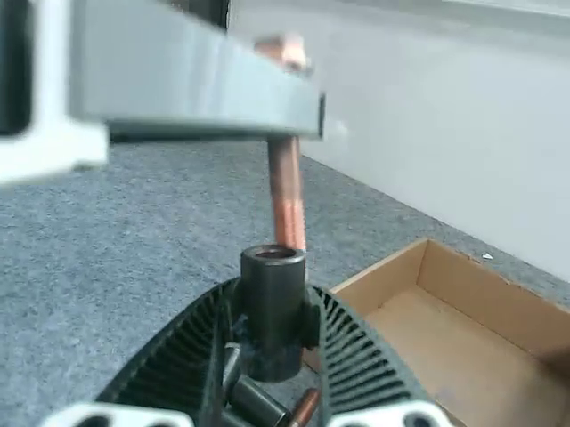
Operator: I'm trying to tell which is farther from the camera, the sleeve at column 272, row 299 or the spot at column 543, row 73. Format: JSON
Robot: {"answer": "spot at column 543, row 73"}
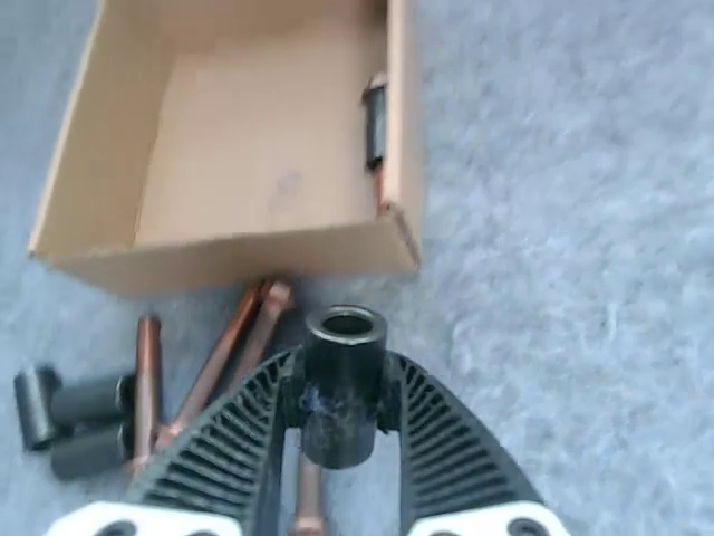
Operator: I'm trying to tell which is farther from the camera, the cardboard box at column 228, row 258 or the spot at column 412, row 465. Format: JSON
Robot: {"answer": "cardboard box at column 228, row 258"}
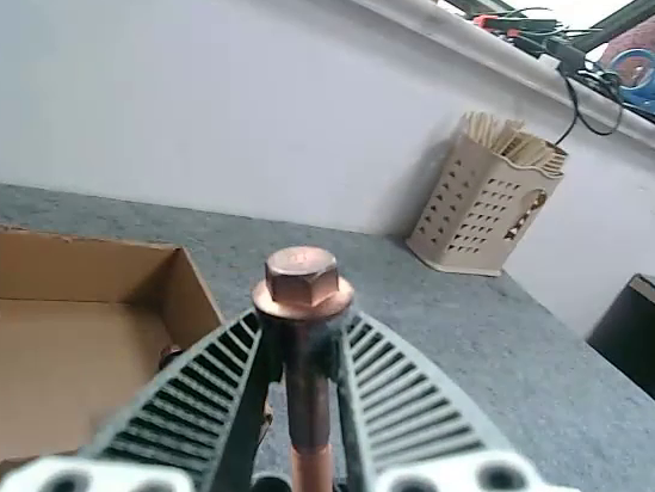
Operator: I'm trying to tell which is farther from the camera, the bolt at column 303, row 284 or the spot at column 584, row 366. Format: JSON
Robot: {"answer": "spot at column 584, row 366"}
